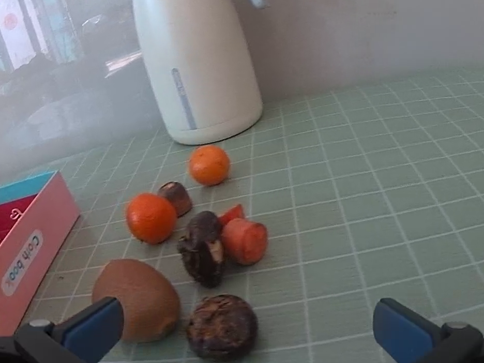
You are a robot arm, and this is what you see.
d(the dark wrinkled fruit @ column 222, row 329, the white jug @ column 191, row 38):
329 mm
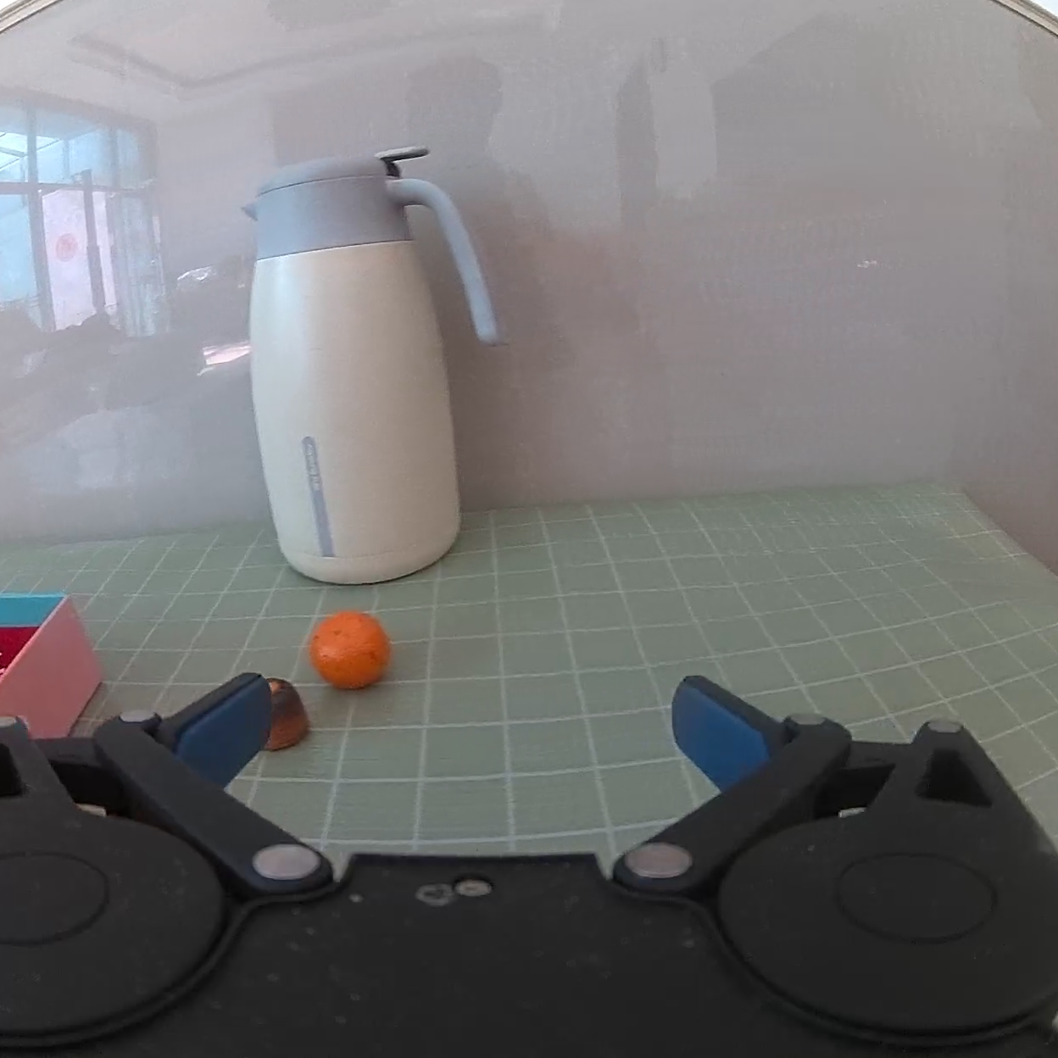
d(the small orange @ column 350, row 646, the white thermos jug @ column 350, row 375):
157 mm
